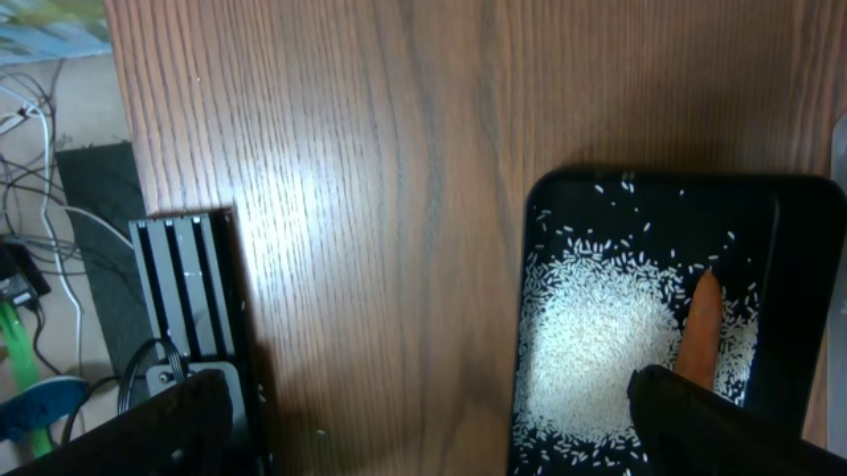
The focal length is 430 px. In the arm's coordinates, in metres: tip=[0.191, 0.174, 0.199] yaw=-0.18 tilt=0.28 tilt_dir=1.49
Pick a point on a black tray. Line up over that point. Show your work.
Black tray: at (797, 245)
Going straight down, the gripper lands at: (434, 232)
Error right in the image ≈ 0.236 m
Error up in the image ≈ -0.001 m
Image right, in the arm's axes = (cos(yaw), sin(yaw)) = (cos(-0.18), sin(-0.18)) = (0.984, -0.179)
Image up, in the arm's axes = (-sin(yaw), cos(yaw)) = (0.179, 0.984)
Move = error right × image right + error up × image up = 0.236 × (0.984, -0.179) + (-0.001) × (0.179, 0.984) = (0.232, -0.043) m
Target = tip + move = (0.191, 0.174) + (0.232, -0.043) = (0.423, 0.131) m
Distance to move = √(0.232² + (-0.043)²) = 0.236 m
Lined up already (within 0.02 m)? 0.236 ≥ 0.02, so no
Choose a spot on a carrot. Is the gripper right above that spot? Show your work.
Carrot: at (702, 332)
Going straight down, the gripper lands at: (434, 232)
Error right in the image ≈ 0.182 m
Error up in the image ≈ -0.062 m
Image right, in the arm's axes = (cos(yaw), sin(yaw)) = (cos(-0.18), sin(-0.18)) = (0.984, -0.179)
Image up, in the arm's axes = (-sin(yaw), cos(yaw)) = (0.179, 0.984)
Move = error right × image right + error up × image up = 0.182 × (0.984, -0.179) + (-0.062) × (0.179, 0.984) = (0.168, -0.094) m
Target = tip + move = (0.191, 0.174) + (0.168, -0.094) = (0.359, 0.080) m
Distance to move = √(0.168² + (-0.094)²) = 0.193 m
Lined up (within 0.02 m)? 0.193 ≥ 0.02, so no
